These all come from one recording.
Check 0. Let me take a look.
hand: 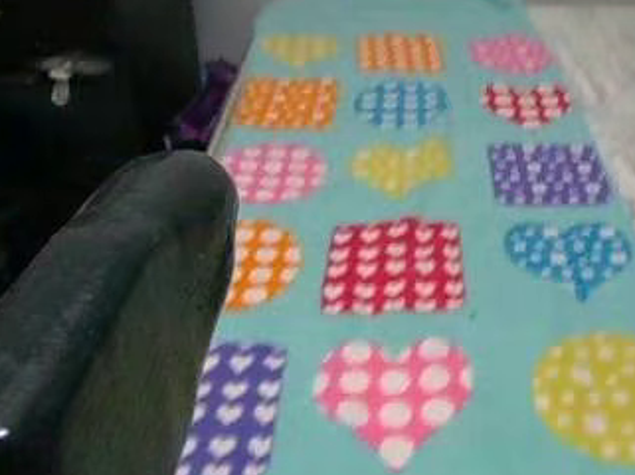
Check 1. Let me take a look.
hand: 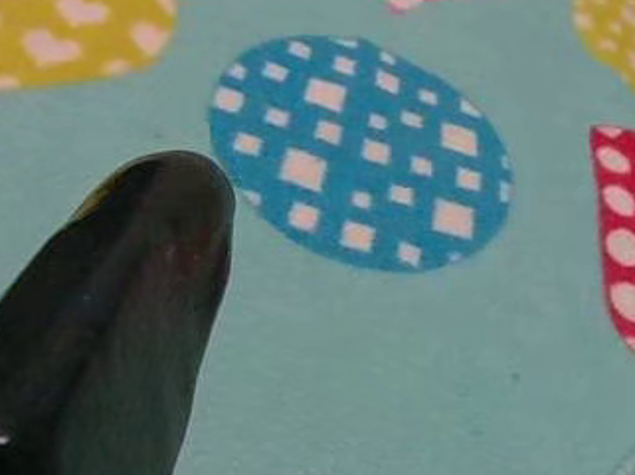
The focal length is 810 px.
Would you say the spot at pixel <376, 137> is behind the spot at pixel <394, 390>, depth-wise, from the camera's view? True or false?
true
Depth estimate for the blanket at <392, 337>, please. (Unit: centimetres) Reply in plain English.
Somewhere near 27.9 centimetres.
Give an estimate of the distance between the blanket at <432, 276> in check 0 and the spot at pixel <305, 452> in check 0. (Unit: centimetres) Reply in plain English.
Estimated: 21.8 centimetres.
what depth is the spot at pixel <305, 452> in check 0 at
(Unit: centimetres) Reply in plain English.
It's roughly 59.9 centimetres from the lens.
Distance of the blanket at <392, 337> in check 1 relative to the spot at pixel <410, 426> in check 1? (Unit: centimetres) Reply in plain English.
Somewhere around 3.2 centimetres.
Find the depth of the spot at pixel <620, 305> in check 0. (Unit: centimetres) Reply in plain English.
It's roughly 69.4 centimetres from the lens.
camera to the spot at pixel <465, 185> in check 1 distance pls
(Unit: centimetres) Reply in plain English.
33.8 centimetres from the camera.
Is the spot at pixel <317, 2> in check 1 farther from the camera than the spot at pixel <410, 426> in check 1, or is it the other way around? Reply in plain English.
Probably the spot at pixel <317, 2> in check 1.
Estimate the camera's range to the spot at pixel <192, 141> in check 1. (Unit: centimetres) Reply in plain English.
Roughly 30.7 centimetres from the viewpoint.
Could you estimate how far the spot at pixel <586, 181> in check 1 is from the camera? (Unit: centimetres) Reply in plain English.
Its depth is about 36.3 centimetres.
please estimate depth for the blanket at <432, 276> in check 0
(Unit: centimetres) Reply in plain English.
Around 74.6 centimetres.
